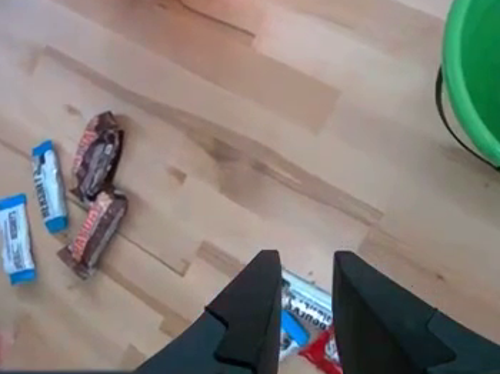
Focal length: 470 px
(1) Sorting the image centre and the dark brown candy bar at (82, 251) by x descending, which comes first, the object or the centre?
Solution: the centre
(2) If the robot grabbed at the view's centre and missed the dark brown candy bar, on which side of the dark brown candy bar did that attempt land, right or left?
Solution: right
